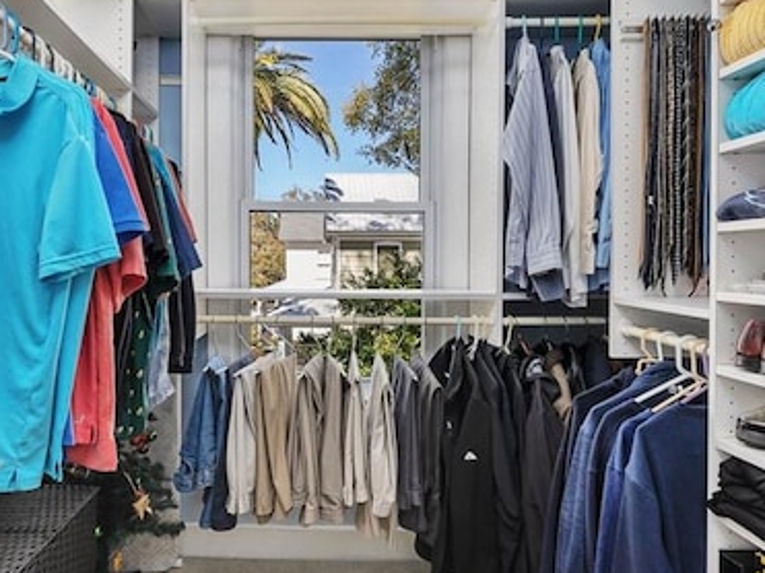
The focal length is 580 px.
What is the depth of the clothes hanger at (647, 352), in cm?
179.0
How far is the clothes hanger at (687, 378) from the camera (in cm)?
150.2
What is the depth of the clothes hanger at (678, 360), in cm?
153.5
